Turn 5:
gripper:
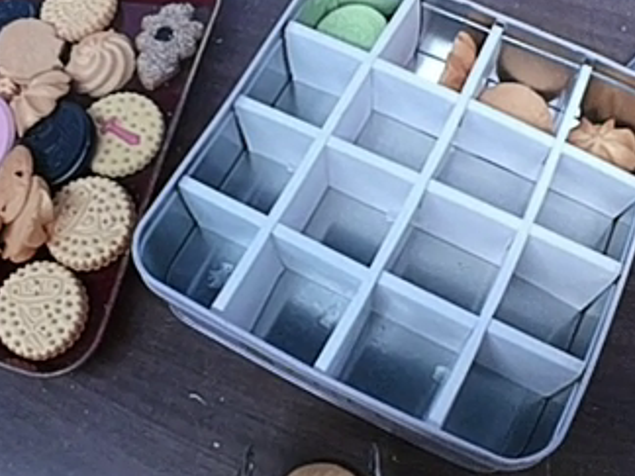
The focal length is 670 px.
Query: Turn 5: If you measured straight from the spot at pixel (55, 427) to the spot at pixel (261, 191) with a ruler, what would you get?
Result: Around 15 centimetres.
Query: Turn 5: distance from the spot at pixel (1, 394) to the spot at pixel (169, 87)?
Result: Around 18 centimetres.
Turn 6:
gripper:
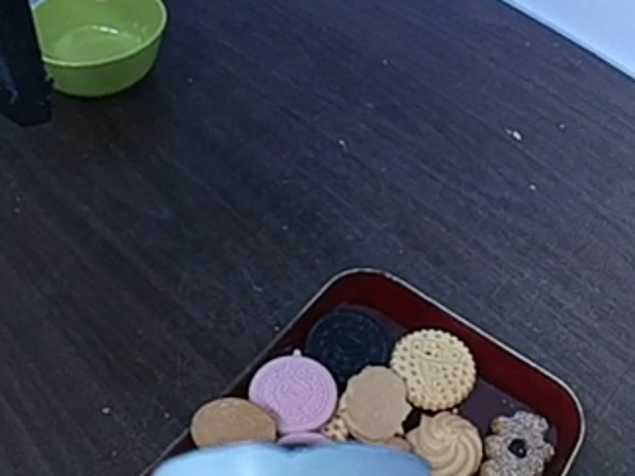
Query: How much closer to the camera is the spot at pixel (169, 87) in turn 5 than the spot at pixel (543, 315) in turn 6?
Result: 6 centimetres.
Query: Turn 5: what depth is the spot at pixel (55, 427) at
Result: Around 28 centimetres.
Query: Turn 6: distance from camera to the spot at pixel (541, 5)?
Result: Around 64 centimetres.
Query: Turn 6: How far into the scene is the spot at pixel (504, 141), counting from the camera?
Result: Around 50 centimetres.
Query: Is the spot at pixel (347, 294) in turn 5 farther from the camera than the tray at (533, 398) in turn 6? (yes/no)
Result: No.
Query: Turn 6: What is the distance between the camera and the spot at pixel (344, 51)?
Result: Around 55 centimetres.
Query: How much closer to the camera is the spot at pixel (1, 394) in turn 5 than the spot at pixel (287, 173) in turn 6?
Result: 16 centimetres.
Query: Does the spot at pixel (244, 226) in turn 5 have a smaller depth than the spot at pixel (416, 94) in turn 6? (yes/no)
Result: Yes.
